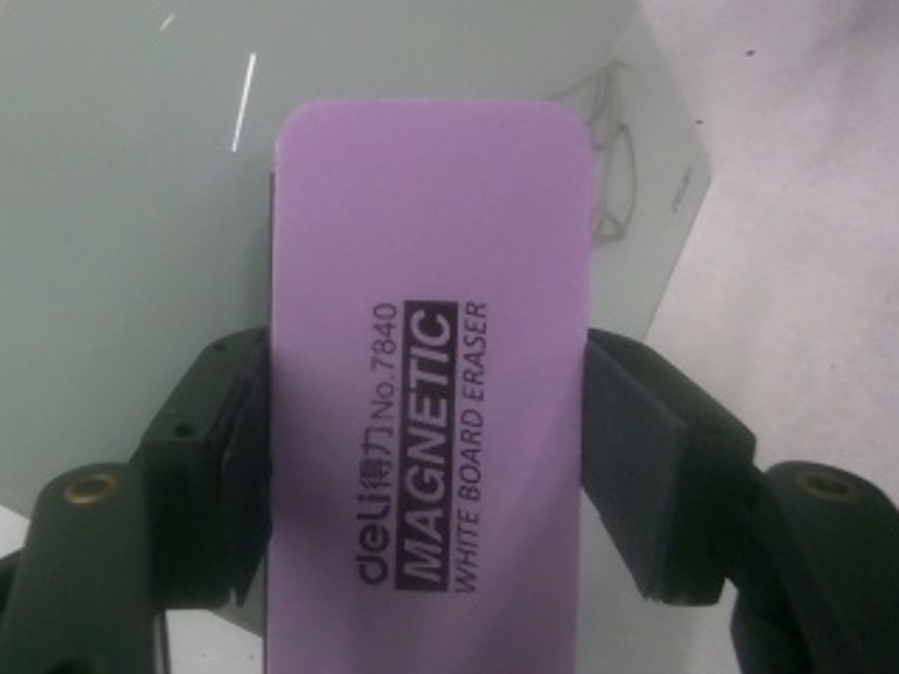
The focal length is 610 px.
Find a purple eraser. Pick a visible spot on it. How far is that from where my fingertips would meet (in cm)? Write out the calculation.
Where the fingertips would meet: at (414, 377), depth: about 11.4 cm
Purple eraser: at (434, 189), depth: about 8.6 cm
Forward = object depth - fingertip depth = 8.6 - 11.4 = -2.8 cm
Right of the fingertips: about 0.0 cm
Down from the fingertips: about -2.8 cm
Total distance = sqrt(forward^2 + right^2 + down^2) = sqrt((-2.8)^2 + 0.0^2 + (-2.8)^2) = 4.0 cm
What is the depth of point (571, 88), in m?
0.175
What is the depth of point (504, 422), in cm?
8.4
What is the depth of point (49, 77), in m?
0.095
